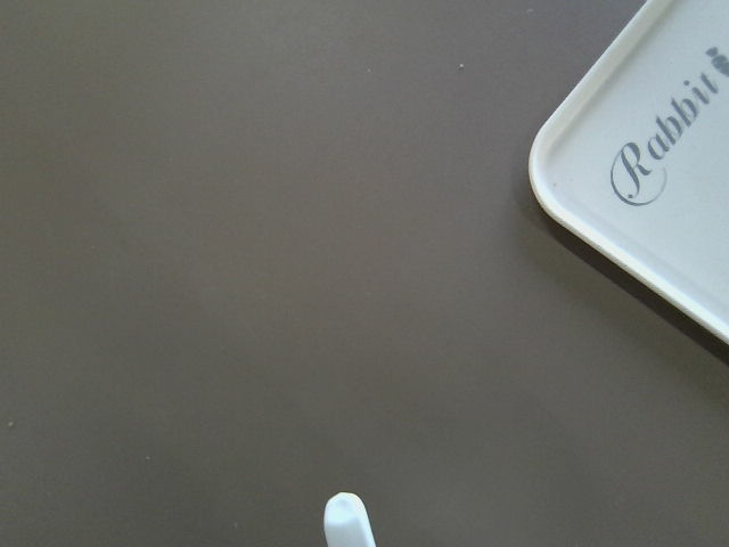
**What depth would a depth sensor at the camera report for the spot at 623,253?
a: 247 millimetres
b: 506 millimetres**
a: 247 millimetres

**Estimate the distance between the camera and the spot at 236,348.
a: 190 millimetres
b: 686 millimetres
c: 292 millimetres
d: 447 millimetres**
c: 292 millimetres

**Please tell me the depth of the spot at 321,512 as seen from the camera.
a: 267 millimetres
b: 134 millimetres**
a: 267 millimetres

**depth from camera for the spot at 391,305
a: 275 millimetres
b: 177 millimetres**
a: 275 millimetres

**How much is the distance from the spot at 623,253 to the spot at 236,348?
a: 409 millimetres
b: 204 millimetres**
b: 204 millimetres

